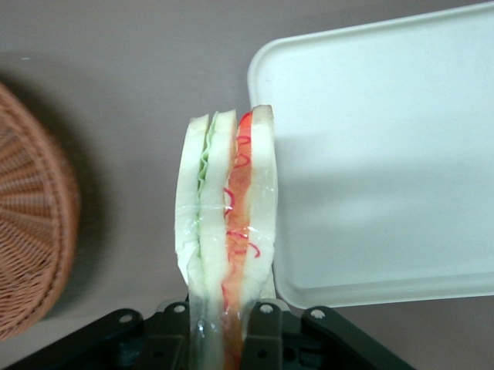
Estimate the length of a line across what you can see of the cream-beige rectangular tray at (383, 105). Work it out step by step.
Real span ≈ 27.0 cm
Opposite edges: (369, 25), (391, 301)
Apparent span = sqrt((391 - 369)^2 + (301 - 25)^2) = 277 px
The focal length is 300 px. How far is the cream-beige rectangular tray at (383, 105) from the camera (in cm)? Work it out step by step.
Depth = focal length * real span / apparent span = 300 * 27.0 / 277 = 29.2 cm
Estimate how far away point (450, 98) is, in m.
0.271
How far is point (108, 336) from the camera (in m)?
0.102
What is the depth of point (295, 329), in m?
0.110
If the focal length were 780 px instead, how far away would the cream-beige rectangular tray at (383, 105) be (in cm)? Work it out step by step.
Depth = focal length * real span / apparent span = 780 * 27.0 / 277 = 76.0 cm
